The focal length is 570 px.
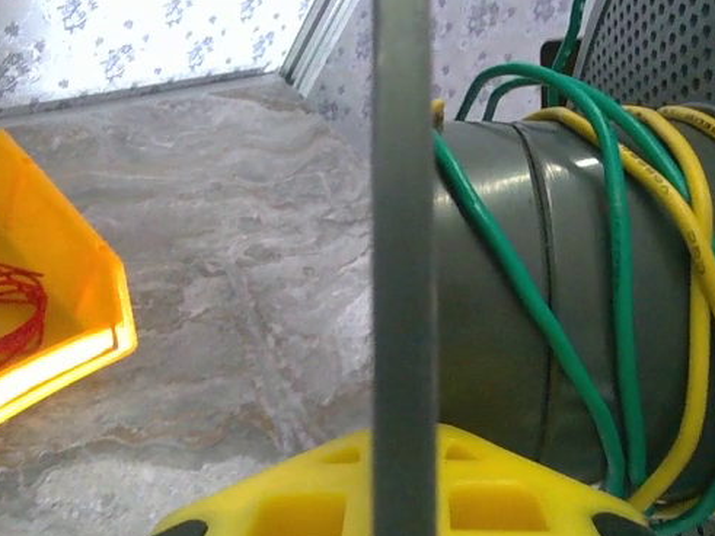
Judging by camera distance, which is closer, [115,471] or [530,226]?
[530,226]

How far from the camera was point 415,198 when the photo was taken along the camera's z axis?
0.040 m

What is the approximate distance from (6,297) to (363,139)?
0.562 meters

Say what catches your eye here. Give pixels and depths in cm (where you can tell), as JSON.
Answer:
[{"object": "spool", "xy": [494, 190]}, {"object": "tabletop", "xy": [232, 226], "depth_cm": 58.2}, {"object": "green cable", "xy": [621, 328]}, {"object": "yellow bin", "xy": [86, 284], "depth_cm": 41.2}]

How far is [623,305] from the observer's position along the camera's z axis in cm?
8.7

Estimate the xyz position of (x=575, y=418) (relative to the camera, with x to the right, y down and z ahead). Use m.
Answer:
(0.035, 0.024, 0.092)

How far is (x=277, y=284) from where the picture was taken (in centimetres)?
56.3

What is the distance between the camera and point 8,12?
47.0 centimetres

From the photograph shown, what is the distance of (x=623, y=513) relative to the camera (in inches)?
2.49

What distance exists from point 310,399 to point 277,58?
54.0 centimetres

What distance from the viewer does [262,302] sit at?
54.0 cm

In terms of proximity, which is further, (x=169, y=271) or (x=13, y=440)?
(x=169, y=271)

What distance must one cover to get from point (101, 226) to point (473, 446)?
48.9 centimetres

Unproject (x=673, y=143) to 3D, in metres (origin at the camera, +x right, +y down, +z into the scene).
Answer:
(0.055, -0.021, 0.095)

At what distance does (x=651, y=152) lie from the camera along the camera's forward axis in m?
0.092

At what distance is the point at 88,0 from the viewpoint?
51.5 centimetres

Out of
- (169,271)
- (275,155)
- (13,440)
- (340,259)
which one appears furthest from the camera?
(275,155)

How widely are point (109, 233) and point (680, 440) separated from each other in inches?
19.51
